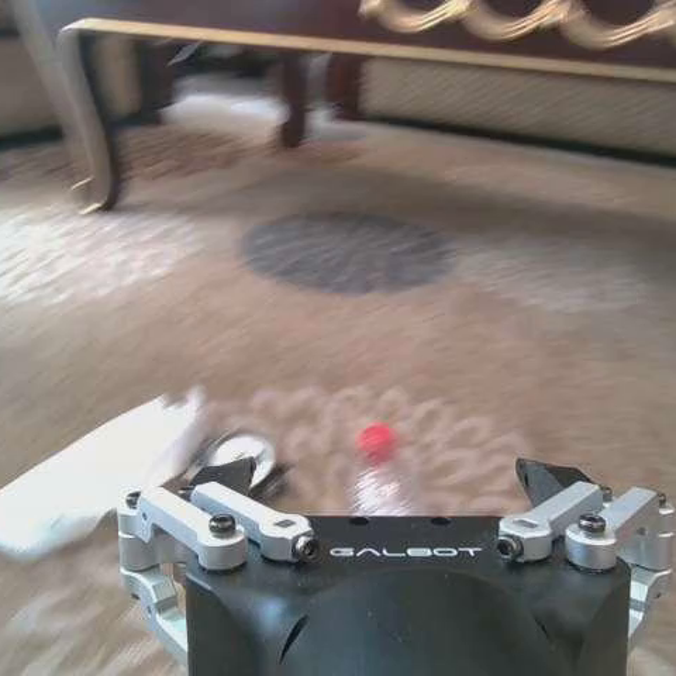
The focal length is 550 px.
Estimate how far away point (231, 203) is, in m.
1.10
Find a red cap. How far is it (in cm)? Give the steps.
Pixel: (375, 444)
Edge pixels: (366, 427), (390, 458)
Apparent size = √((390 - 366)² + (458 - 427)²) = 39 px
True size ≈ 3.5 cm
Depth = focal length · true size / apparent size = 550 · 3.5 / 39 = 49.4 cm
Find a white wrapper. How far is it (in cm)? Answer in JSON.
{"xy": [86, 473], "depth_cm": 46.3}
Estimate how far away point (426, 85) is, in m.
1.78
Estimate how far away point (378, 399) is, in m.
0.59
